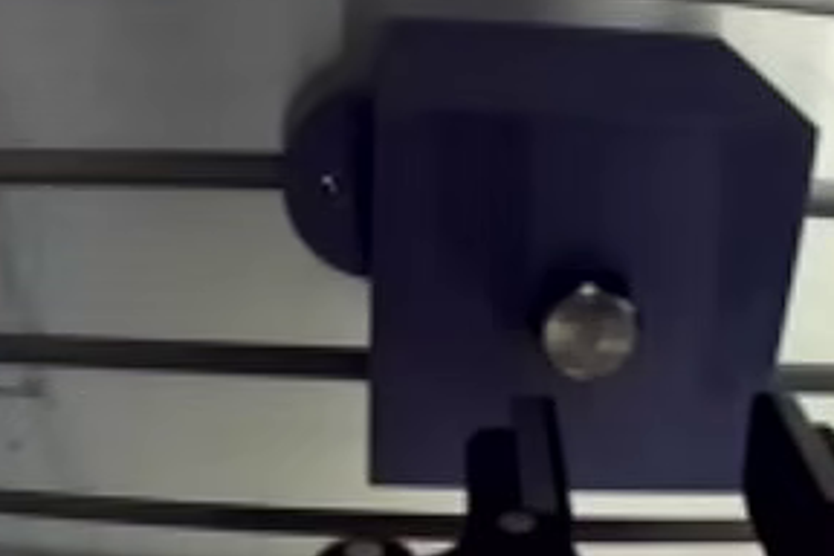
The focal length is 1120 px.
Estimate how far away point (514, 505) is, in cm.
14.4
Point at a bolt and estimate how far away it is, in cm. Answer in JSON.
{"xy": [592, 325], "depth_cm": 18.7}
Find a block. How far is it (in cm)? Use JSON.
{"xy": [586, 152], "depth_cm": 17.9}
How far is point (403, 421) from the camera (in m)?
0.20
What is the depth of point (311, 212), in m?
0.25
